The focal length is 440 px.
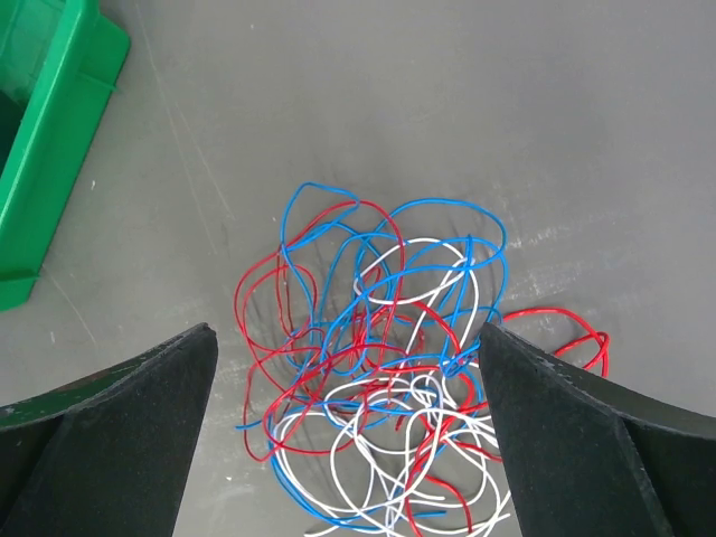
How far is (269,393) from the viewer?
314 millimetres

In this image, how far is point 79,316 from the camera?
0.330m

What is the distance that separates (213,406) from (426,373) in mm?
159

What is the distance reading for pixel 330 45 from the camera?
0.925 ft

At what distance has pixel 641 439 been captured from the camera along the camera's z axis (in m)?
0.066

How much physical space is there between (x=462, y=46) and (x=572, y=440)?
0.254 m

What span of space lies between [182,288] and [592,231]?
0.912ft

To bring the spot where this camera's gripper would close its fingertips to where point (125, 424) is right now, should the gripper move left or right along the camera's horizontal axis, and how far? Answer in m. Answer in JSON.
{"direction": "left", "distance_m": 0.044}

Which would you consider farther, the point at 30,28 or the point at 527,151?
the point at 30,28

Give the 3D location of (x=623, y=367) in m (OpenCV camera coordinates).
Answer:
(0.169, 0.061, 0.276)

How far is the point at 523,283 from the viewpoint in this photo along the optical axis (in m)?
0.280

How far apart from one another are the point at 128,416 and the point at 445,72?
26.1 centimetres

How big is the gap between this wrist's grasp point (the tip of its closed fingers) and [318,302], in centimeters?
15.5

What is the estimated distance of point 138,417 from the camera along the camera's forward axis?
9.4 centimetres

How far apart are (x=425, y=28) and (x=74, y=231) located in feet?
0.938

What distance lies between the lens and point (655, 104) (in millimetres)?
258

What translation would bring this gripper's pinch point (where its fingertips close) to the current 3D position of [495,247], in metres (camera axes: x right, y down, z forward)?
(0.091, -0.036, 0.131)

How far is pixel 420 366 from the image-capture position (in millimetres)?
279

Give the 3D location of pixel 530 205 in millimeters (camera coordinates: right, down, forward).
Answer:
(109, -42, 274)

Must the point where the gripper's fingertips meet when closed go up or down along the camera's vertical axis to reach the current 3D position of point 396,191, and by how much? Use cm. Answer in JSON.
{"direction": "up", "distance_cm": 7.2}

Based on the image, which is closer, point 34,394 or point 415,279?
point 415,279

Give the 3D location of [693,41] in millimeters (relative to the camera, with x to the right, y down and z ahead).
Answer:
(194, -134, 252)

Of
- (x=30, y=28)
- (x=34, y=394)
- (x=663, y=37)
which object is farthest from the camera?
(x=34, y=394)

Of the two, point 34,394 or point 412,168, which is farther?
point 34,394

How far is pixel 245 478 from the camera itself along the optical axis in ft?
1.065

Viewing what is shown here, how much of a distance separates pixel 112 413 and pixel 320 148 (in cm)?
23.4

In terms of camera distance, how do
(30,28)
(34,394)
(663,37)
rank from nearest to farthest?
1. (663,37)
2. (30,28)
3. (34,394)
